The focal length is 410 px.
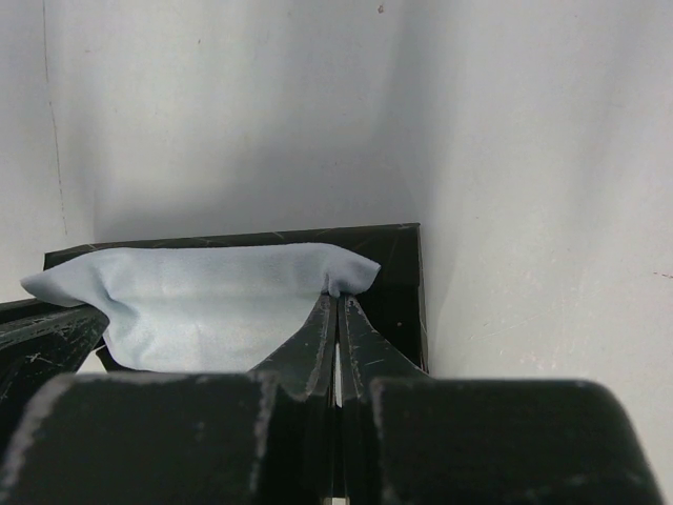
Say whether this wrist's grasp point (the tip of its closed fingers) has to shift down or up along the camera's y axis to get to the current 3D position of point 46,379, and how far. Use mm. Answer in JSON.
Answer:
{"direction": "down", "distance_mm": 29}

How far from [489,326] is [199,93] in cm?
15.5

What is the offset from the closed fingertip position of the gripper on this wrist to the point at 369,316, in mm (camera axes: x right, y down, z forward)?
(11, 5, 0)

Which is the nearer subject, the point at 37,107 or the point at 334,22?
the point at 334,22

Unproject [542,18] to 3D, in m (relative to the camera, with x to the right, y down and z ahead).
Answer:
(0.069, -0.082, 0.140)

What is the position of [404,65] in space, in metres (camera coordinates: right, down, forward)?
(0.024, -0.071, 0.154)

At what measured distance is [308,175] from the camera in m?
0.171

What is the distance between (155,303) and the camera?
16.6 cm

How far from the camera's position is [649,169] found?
0.460ft

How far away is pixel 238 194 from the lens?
0.589ft

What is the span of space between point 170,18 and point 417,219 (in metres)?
0.135

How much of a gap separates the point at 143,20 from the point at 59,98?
5.8 centimetres

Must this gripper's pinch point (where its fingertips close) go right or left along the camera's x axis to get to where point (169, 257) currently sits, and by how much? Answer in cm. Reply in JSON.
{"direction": "left", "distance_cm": 6.3}

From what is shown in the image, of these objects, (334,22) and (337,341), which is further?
(334,22)

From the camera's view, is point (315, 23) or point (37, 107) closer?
point (315, 23)

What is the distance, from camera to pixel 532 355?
160 millimetres

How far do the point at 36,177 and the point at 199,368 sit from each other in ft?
0.418

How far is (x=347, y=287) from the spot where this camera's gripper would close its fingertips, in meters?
0.012

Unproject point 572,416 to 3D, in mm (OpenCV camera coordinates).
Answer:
(18, 13, 32)

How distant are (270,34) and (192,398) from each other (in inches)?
6.52

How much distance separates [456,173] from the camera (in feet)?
0.514

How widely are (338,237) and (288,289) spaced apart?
0.028m

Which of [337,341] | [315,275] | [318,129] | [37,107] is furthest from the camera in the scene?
[37,107]

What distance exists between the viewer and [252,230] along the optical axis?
0.594ft

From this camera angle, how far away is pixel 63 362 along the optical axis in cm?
15.7

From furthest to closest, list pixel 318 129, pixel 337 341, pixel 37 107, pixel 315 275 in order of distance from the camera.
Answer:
pixel 37 107, pixel 318 129, pixel 315 275, pixel 337 341

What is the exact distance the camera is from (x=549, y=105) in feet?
0.474
